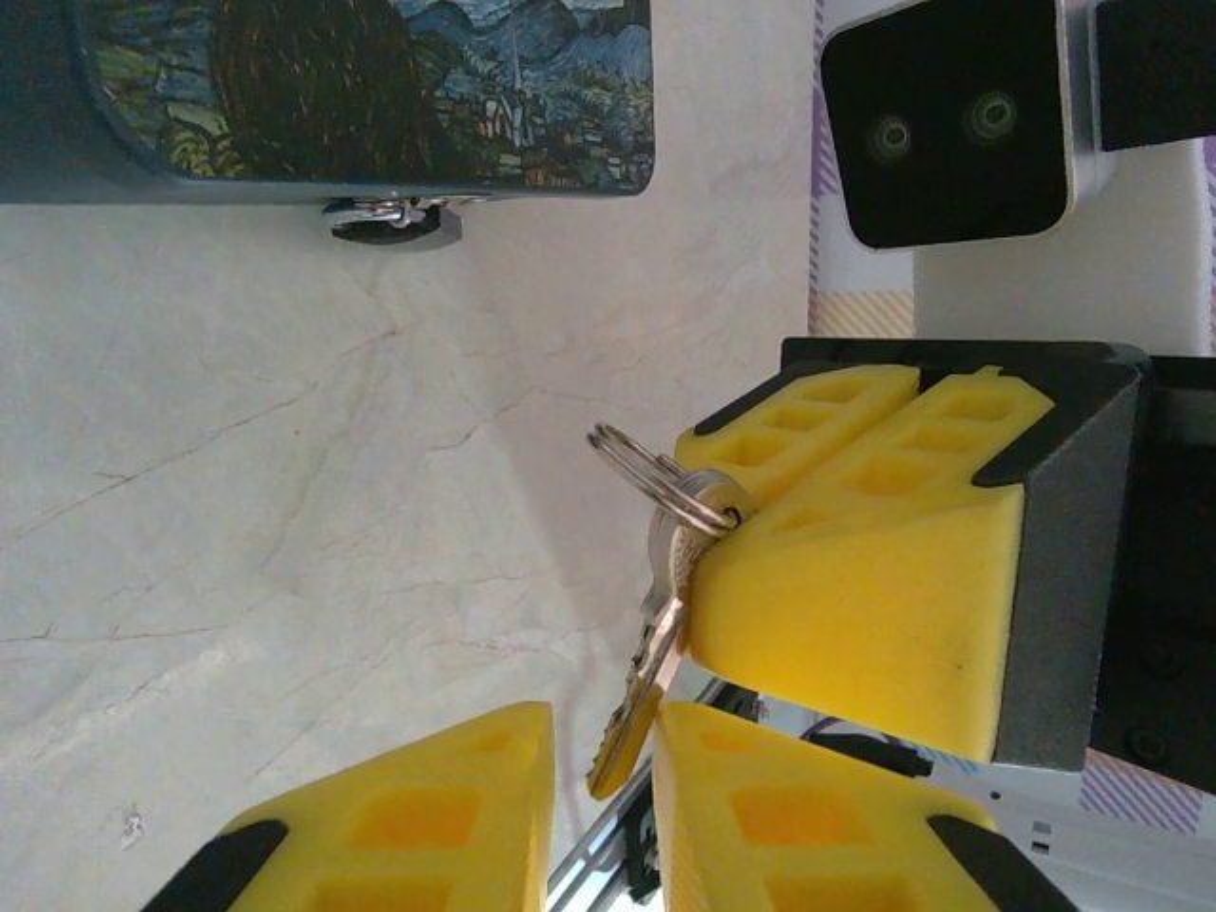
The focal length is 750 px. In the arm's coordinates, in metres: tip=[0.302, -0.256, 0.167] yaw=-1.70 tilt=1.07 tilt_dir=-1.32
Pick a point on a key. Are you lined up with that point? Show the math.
Key: at (650, 646)
Spot straight below the gripper: (33, 576)
Offset right in the picture ~ 0.001 m
Offset up in the picture ~ 0.012 m (measured in the arm's xy plane; from this camera angle, the point appears below the landing spot)
Picture right, in the arm's axes = (cos(yaw), sin(yaw)) = (cos(-1.70), sin(-1.70)) = (-0.129, -0.992)
Picture up, in the arm's axes = (-sin(yaw), cos(yaw)) = (0.992, -0.129)
Move = offset right * picture right + offset up * picture up = 0.001 * (-0.129, -0.992) + 0.012 * (0.992, -0.129) = (0.012, -0.003) m
Goal = tip + move = (0.302, -0.256) + (0.012, -0.003) = (0.314, -0.259) m
Distance to move = sqrt(0.012**2 + (-0.003)**2) = 0.012 m
Lined up (within 0.02 m)? 0.012 < 0.02, so yes
